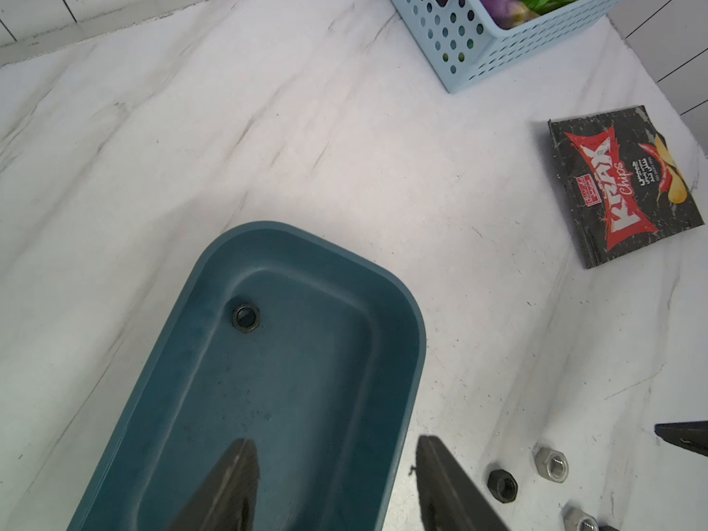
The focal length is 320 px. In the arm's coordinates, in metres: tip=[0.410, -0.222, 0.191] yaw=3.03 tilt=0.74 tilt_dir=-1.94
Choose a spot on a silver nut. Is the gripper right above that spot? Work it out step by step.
Silver nut: pixel (549, 460)
Where the gripper would land: (278, 390)
Gap right in the picture ≈ 0.240 m
Gap up in the picture ≈ -0.060 m
Picture right, in the arm's axes = (cos(yaw), sin(yaw)) = (cos(3.03), sin(3.03)) = (-0.994, 0.111)
Picture up, in the arm's axes = (-sin(yaw), cos(yaw)) = (-0.111, -0.994)
Move = gap right × picture right + gap up × picture up = 0.240 × (-0.994, 0.111) + (-0.060) × (-0.111, -0.994) = (-0.232, 0.086) m
Goal = tip + move = (0.410, -0.222) + (-0.232, 0.086) = (0.178, -0.136) m
Length of the move = √((-0.232)² + 0.086²) = 0.247 m
Lined up (within 0.02 m)? 0.247 ≥ 0.02, so no
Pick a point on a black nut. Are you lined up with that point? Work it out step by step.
Black nut: pixel (501, 484)
Where the gripper would land: (278, 390)
Gap right in the picture ≈ 0.196 m
Gap up in the picture ≈ -0.077 m
Picture right, in the arm's axes = (cos(yaw), sin(yaw)) = (cos(3.03), sin(3.03)) = (-0.994, 0.111)
Picture up, in the arm's axes = (-sin(yaw), cos(yaw)) = (-0.111, -0.994)
Move = gap right × picture right + gap up × picture up = 0.196 × (-0.994, 0.111) + (-0.077) × (-0.111, -0.994) = (-0.186, 0.098) m
Goal = tip + move = (0.410, -0.222) + (-0.186, 0.098) = (0.224, -0.124) m
Length of the move = √((-0.186)² + 0.098²) = 0.210 m
Lined up (within 0.02 m)? 0.210 ≥ 0.02, so no
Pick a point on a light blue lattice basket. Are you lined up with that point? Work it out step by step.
Light blue lattice basket: pixel (466, 48)
Where the gripper would land: (278, 390)
Gap right in the picture ≈ 0.164 m
Gap up in the picture ≈ 0.293 m
Picture right, in the arm's axes = (cos(yaw), sin(yaw)) = (cos(3.03), sin(3.03)) = (-0.994, 0.111)
Picture up, in the arm's axes = (-sin(yaw), cos(yaw)) = (-0.111, -0.994)
Move = gap right × picture right + gap up × picture up = 0.164 × (-0.994, 0.111) + 0.293 × (-0.111, -0.994) = (-0.196, -0.273) m
Goal = tip + move = (0.410, -0.222) + (-0.196, -0.273) = (0.214, -0.495) m
Length of the move = √((-0.196)² + (-0.273)²) = 0.336 m
Lined up (within 0.02 m)? 0.336 ≥ 0.02, so no
